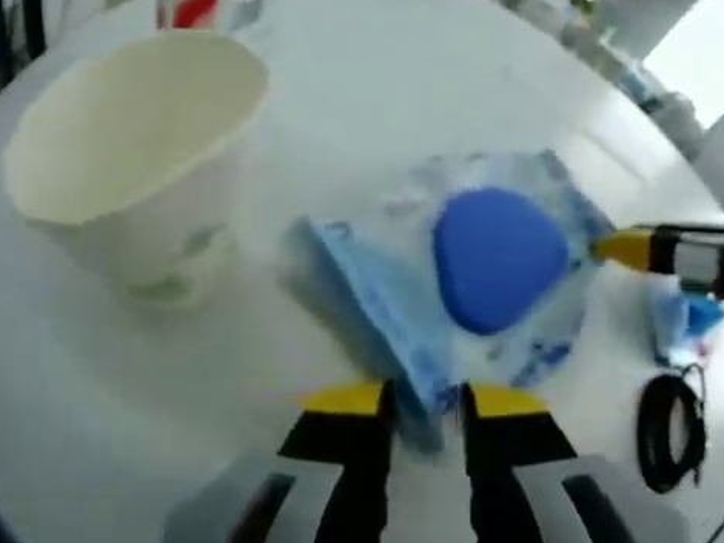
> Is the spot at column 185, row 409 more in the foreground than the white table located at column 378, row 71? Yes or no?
yes
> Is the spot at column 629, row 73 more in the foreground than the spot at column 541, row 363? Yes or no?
no
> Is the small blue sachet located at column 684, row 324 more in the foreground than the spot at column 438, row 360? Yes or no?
no
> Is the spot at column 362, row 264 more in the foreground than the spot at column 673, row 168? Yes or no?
yes
